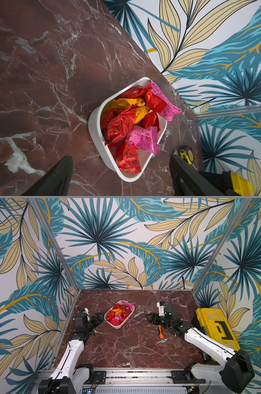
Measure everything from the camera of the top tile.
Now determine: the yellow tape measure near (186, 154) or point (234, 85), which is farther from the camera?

My answer is point (234, 85).

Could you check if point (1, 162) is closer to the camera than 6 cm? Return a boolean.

False

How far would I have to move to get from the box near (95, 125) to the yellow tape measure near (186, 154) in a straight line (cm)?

47.2 cm

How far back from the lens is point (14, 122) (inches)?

Approximately 6.0 in.

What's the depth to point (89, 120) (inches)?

It's roughly 8.9 in from the lens.

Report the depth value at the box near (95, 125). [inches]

I'd say 7.5 in.

